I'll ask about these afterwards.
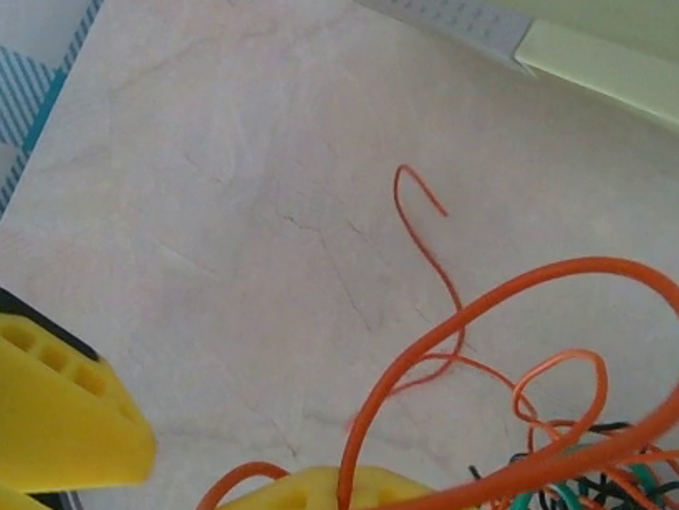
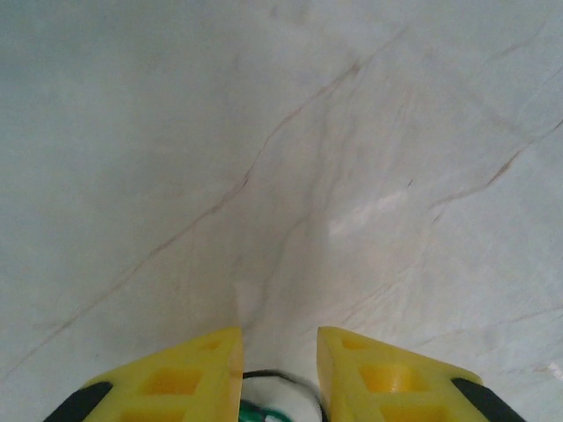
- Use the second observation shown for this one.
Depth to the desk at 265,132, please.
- Depth: 0.080 meters.
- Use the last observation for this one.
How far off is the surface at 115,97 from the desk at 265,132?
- I get 0.033 meters.
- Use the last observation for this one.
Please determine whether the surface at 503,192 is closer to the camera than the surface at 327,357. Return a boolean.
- false
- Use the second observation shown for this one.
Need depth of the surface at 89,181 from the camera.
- Around 0.077 meters.
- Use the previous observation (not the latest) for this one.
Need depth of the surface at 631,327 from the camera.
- 0.206 meters.
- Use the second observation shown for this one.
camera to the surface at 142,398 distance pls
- I'd estimate 0.058 meters.
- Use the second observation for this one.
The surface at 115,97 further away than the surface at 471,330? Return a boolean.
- false
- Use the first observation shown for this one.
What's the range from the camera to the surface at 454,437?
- Its depth is about 0.239 meters.
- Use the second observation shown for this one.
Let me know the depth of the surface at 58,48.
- 0.067 meters, roughly.
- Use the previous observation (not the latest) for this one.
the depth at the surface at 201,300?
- 0.361 meters or so.
